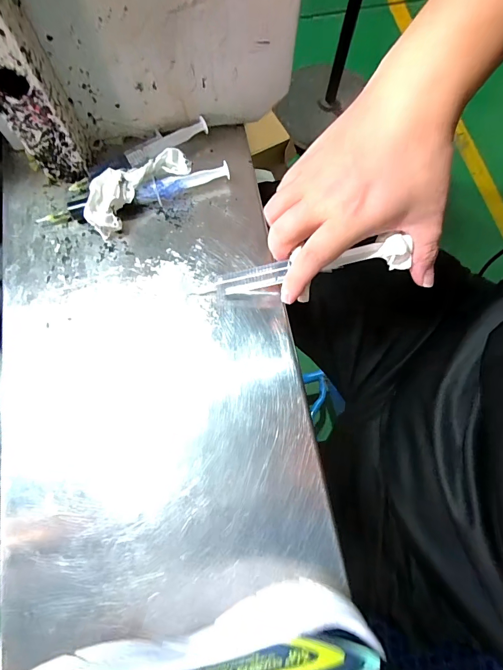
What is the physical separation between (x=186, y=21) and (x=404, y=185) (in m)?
0.21

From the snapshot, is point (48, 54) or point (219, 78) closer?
point (48, 54)

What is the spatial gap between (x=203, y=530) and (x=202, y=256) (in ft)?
0.72

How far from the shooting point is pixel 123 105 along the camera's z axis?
12.55 inches

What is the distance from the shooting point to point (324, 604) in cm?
21.6

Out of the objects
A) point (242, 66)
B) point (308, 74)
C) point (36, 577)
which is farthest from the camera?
point (308, 74)

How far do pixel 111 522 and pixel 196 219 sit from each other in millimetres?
259

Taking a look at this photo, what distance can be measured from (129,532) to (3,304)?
0.21 metres

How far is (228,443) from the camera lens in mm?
277

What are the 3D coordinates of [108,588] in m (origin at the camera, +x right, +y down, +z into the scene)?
(-0.098, 0.174, 0.244)

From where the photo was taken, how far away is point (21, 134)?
11.19 inches

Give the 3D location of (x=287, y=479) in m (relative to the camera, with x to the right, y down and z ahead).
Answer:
(0.028, 0.111, 0.272)

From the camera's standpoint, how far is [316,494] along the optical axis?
0.883 feet

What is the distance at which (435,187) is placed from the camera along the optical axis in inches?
8.79

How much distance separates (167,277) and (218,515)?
19.7 centimetres

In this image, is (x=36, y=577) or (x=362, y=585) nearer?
(x=36, y=577)

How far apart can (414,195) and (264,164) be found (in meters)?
1.04

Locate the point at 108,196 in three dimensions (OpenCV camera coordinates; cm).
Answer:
(-12.3, -11.8, 30.4)

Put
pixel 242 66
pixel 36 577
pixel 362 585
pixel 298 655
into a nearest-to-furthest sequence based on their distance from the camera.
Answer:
pixel 298 655
pixel 36 577
pixel 242 66
pixel 362 585

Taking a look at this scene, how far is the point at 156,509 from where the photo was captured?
260mm

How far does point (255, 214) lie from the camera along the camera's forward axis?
33.4 centimetres

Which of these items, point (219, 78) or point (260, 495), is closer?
point (260, 495)

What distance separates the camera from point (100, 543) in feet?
0.83
